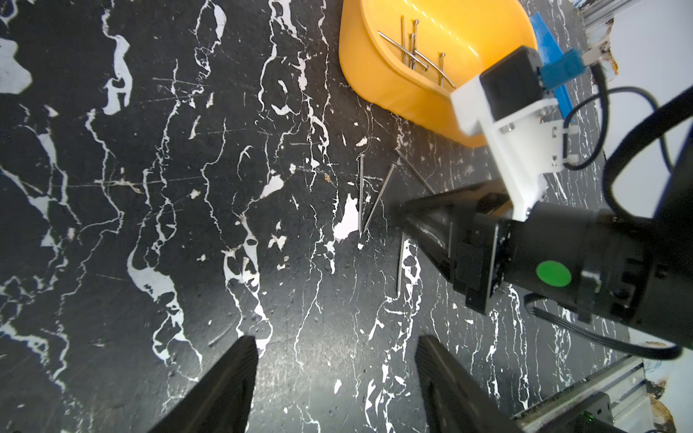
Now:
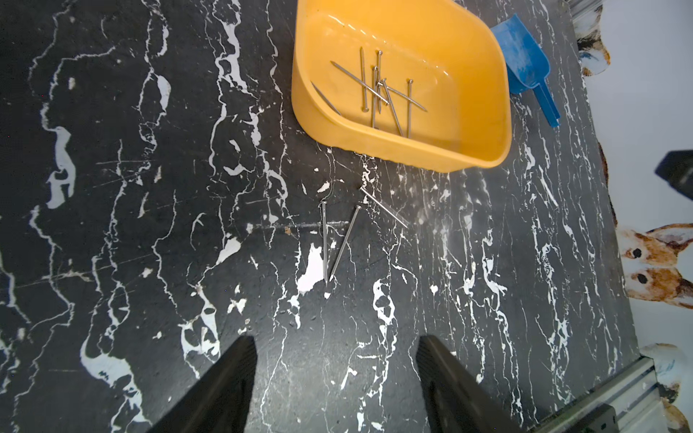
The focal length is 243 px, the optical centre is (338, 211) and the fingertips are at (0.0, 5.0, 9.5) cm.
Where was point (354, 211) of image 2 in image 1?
[388, 170]
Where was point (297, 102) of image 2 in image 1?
[346, 49]
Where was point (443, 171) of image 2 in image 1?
[469, 145]
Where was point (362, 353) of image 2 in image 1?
[389, 307]
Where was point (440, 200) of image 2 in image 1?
[465, 174]
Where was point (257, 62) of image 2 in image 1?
[307, 10]
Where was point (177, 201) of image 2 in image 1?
[226, 129]
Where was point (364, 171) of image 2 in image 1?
[398, 134]
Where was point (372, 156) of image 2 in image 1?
[407, 119]
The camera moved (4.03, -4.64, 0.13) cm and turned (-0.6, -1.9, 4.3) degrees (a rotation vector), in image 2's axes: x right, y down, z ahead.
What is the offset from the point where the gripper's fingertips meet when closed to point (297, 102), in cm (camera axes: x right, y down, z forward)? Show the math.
Match in image 1: (346, 49)
Lens distortion: small
Corrected for the turn = (346, 49) rotated by (0.6, 1.9, -4.3) degrees = (342, 45)
Disparity in y = 45 − 102 = -57 px
Pixels from centre = 45 − 211 = -166 px
Depth = (focal length × move down − pixels from centre × move ahead) / disparity = (243 × (-4.64) − (-166) × 0.13) / (-57) = (-1127.52 − (-21.58)) / (-57) = -1105.94 / (-57) = 19.4 cm
Right of the camera ≈ -3.3 cm
Down from the camera ≈ -8.2 cm
From the fingertips = (right, down, depth) − fingertips = (-3.3, -8.2, 19.4) − (0.0, 5.0, 9.5) = (-3.3, -13.2, 9.9) cm
Between the fingers? no
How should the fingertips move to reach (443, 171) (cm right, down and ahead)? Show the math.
Match in image 1: (469, 145)
Lens distortion: small
Corrected for the turn = (469, 145) rotated by (0.6, 1.9, -4.3) degrees = (474, 131)
Disparity in y = 131 − 171 = -40 px
Pixels from centre = 131 − 211 = -80 px
Depth = (focal length × move down − pixels from centre × move ahead) / disparity = (243 × (-4.64) − (-80) × 0.13) / (-40) = (-1127.52 − (-10.4)) / (-40) = -1117.12 / (-40) = 27.9 cm
Right of the camera ≈ 12.1 cm
Down from the camera ≈ -4.4 cm
From the fingertips = (right, down, depth) − fingertips = (12.1, -4.4, 27.9) − (0.0, 5.0, 9.5) = (12.1, -9.4, 18.4) cm
Between the fingers? no
